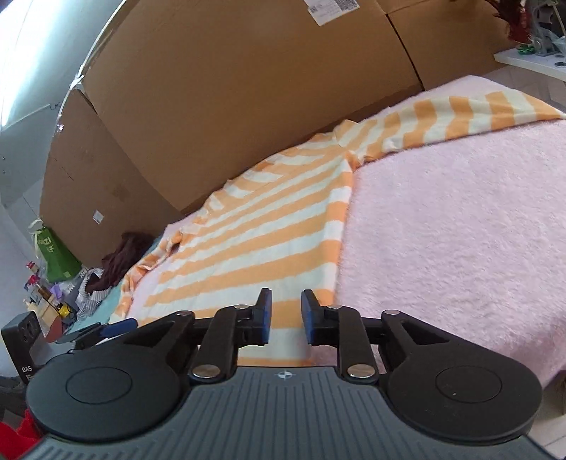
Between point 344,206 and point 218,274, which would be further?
point 218,274

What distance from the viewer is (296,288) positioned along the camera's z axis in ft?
0.657

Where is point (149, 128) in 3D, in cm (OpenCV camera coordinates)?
(-32.0, -23.2, 52.7)

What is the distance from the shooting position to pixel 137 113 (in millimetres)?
501

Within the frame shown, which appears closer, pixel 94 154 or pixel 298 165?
pixel 298 165

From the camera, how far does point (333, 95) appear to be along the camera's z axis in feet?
1.393

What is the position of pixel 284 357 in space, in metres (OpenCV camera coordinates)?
(0.000, 0.079, 0.144)

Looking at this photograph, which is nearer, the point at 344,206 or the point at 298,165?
the point at 344,206

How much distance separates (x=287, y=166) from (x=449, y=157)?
0.935 ft

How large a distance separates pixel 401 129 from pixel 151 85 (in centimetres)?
50.4

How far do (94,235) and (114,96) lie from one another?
70.7 centimetres

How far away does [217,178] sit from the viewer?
0.598 m

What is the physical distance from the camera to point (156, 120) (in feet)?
1.672

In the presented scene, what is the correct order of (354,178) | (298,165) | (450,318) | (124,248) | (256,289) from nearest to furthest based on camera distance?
(450,318)
(256,289)
(354,178)
(298,165)
(124,248)

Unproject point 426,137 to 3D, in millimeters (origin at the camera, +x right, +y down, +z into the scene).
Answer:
(153, -97, 240)

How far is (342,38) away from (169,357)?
47.3 cm

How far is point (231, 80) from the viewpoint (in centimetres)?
43.3

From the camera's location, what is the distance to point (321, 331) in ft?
0.298

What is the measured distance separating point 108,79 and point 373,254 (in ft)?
2.192

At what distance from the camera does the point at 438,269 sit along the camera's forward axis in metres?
0.135

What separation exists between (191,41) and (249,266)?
437 millimetres

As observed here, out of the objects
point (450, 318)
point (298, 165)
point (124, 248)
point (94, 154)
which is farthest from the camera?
point (124, 248)

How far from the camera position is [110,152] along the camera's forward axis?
628 mm
